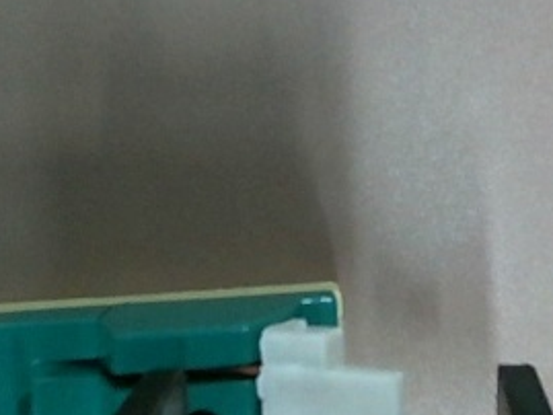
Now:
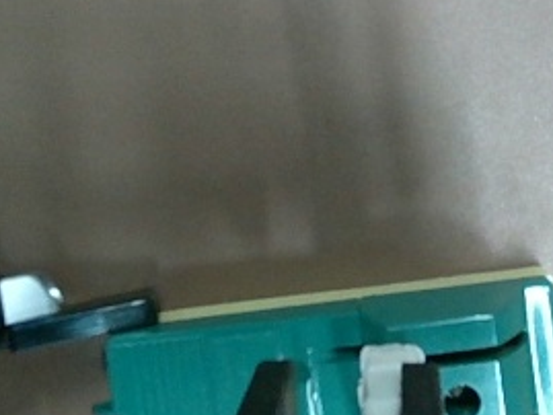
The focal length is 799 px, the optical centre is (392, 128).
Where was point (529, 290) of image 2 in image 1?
[307, 305]
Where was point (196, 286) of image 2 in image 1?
out of view
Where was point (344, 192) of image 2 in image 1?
[113, 183]
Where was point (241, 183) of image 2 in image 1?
out of view
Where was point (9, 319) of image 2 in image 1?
out of view
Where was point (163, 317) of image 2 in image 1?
out of view
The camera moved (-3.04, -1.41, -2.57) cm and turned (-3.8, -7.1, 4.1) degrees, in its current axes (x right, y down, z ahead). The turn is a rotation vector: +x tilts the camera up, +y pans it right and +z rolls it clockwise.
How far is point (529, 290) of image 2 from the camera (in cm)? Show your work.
Match in image 1: (307, 305)
Lens distortion: small
Corrected for the turn = (307, 305) rotated by (3.8, 7.1, -4.1) degrees = (417, 251)
Parallax in x = 417 − 529 = -112 px
Pixels from centre = 417 − 392 = 25 px
Depth = (focal length × move right − pixels from centre × move ahead) ÷ parallax = (799 × (-3.04) − 25 × (-2.57)) ÷ (-112) = (-2428.96 − (-64.25)) ÷ (-112) = -2364.71 ÷ (-112) = 21.1 cm
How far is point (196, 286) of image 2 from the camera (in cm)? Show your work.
Match in image 1: out of view, so can't triangulate
Estimated depth ≈ 23.4 cm
